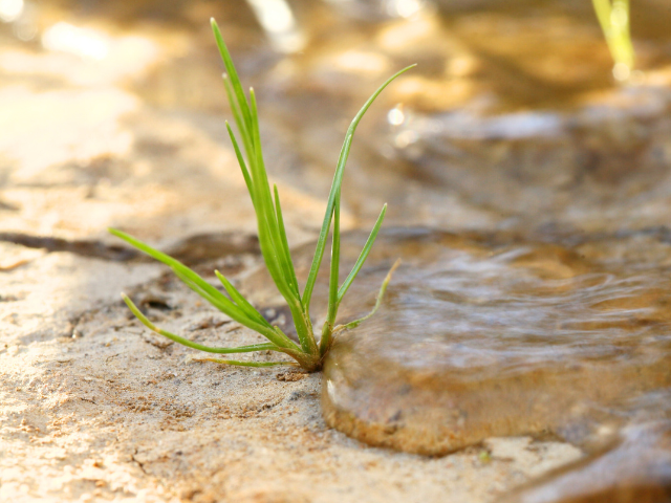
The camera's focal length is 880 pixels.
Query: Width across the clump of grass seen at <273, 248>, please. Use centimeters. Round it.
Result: 7 centimetres
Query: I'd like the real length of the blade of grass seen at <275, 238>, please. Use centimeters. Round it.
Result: 7 centimetres
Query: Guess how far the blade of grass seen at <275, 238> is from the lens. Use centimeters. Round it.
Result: 22 centimetres
